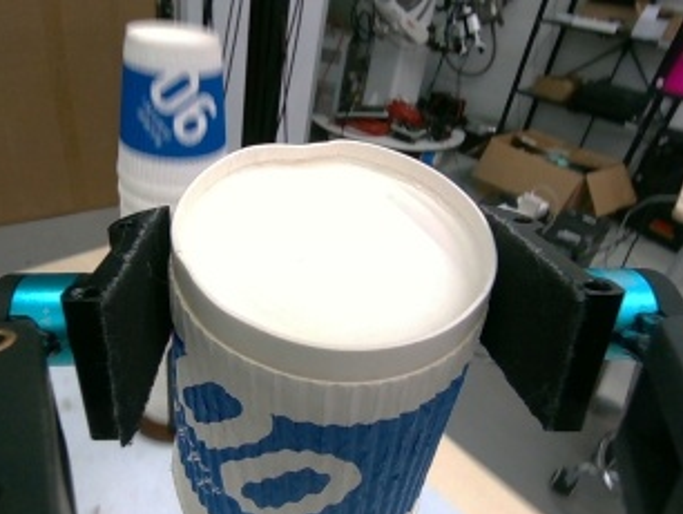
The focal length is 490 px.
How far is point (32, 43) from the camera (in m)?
1.614
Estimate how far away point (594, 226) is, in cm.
161.1
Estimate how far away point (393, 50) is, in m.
2.808
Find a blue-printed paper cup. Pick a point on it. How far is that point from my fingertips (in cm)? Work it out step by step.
Where the fingertips would meet: pixel (319, 295), depth ~ 11.2 cm
Blue-printed paper cup: pixel (331, 269), depth ~ 8.9 cm
Forward = object depth - fingertip depth = 8.9 - 11.2 = -2.3 cm
Right of the fingertips ~ 0.0 cm
Down from the fingertips ~ -0.6 cm
Distance = sqrt(forward**2 + right**2 + down**2) = sqrt((-2.3)**2 + 0.0**2 + (-0.6)**2) = 2.4 cm
